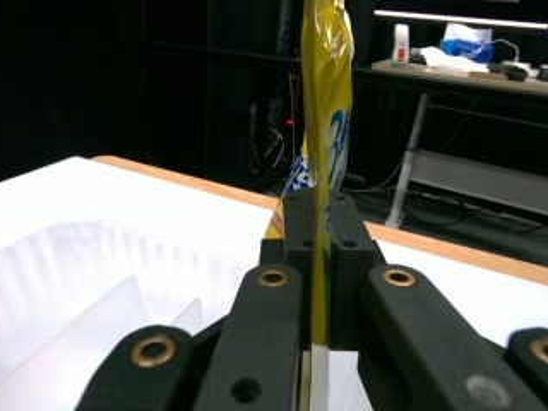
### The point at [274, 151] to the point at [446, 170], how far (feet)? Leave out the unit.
2.8

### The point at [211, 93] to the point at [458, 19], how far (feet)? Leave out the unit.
3.0

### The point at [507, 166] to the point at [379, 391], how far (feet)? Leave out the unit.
6.2

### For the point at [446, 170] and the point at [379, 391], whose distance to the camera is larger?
point at [446, 170]

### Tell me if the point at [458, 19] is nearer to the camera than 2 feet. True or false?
False.

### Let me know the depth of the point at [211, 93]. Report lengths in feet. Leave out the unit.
4.4

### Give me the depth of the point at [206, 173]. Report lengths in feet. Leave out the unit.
4.8

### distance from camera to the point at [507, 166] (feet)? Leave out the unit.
5.4

